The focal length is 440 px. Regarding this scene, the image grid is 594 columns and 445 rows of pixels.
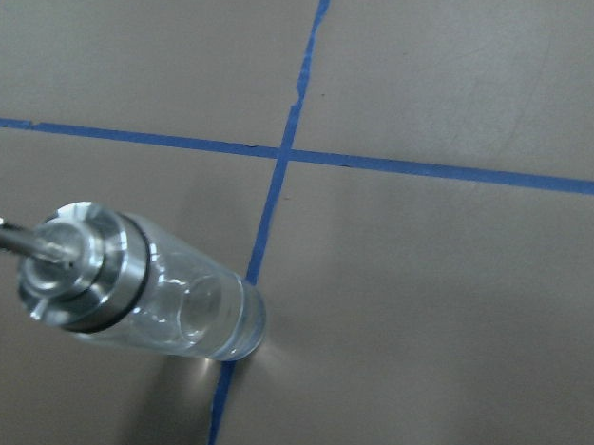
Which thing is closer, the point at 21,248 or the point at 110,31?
the point at 21,248

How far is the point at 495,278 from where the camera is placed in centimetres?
29.5

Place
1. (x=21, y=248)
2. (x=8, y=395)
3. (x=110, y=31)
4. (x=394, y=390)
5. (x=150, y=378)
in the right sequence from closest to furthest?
1. (x=21, y=248)
2. (x=394, y=390)
3. (x=150, y=378)
4. (x=8, y=395)
5. (x=110, y=31)

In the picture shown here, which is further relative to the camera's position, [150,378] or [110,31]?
[110,31]

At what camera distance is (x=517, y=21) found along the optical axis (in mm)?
349

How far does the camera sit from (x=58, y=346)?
354 mm

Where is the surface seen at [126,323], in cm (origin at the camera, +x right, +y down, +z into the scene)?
(-7.2, 4.3, 18.6)

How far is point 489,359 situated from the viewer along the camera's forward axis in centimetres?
28.1

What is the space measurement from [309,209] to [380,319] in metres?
0.10

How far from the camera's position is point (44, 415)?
1.109ft

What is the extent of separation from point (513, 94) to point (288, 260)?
0.692ft

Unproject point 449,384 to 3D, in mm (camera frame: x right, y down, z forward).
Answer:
(98, 104, 282)

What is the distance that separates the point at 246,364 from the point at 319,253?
0.10m

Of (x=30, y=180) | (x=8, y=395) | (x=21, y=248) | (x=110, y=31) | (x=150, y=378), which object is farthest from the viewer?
(x=110, y=31)

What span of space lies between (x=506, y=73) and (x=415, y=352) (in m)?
0.22

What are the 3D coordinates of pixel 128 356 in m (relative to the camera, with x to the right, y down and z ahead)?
(-0.129, 0.103, 0.338)

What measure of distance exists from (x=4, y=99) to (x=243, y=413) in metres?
0.40

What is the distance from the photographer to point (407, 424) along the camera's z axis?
28.1 centimetres

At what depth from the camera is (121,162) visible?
396 millimetres

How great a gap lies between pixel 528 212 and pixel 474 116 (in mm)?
83

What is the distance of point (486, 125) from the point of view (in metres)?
0.33

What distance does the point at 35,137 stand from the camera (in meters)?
0.43

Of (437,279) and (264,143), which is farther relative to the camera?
(264,143)
